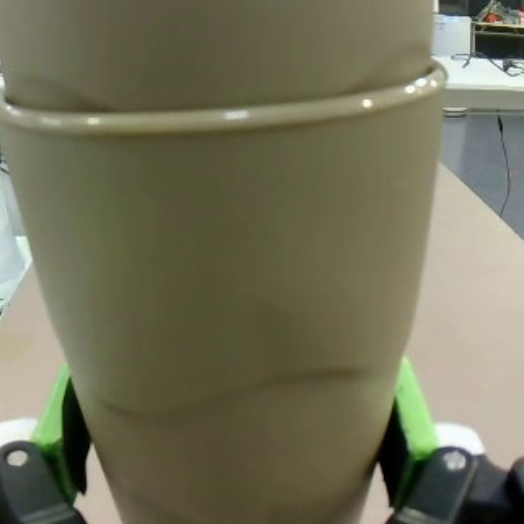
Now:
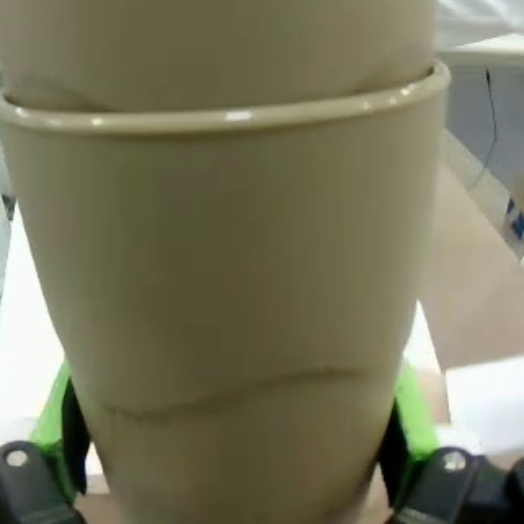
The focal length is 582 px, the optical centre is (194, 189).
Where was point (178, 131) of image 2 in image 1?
moved
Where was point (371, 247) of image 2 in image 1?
on the gripper
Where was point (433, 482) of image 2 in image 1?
on the gripper
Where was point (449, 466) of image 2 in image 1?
on the gripper
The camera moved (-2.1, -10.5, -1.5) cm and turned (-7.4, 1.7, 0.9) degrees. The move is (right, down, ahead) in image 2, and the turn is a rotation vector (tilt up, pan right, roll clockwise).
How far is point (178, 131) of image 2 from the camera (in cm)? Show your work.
In image 1: it moved, so can't triangulate
Depth by eye ≈ 6.4 cm
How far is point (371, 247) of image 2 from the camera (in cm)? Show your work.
In image 1: it moves with the camera, so can't triangulate
Depth by eye ≈ 7.5 cm
